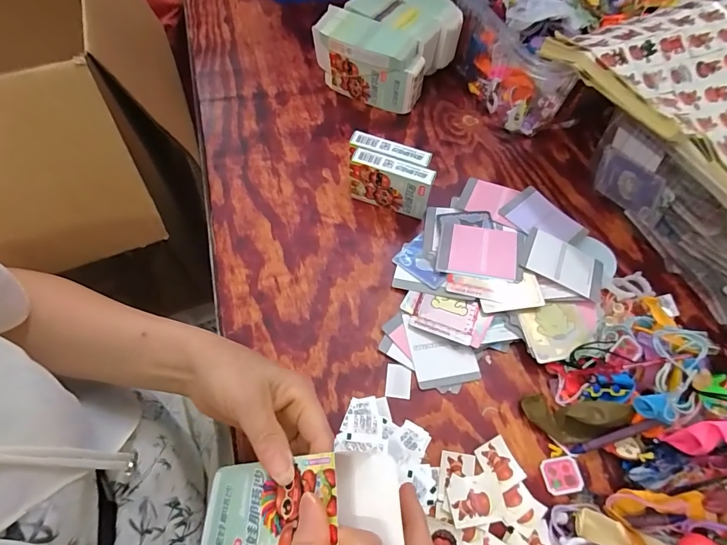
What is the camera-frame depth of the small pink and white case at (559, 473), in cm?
35.7
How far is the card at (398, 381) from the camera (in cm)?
39.5
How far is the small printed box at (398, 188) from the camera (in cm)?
46.9
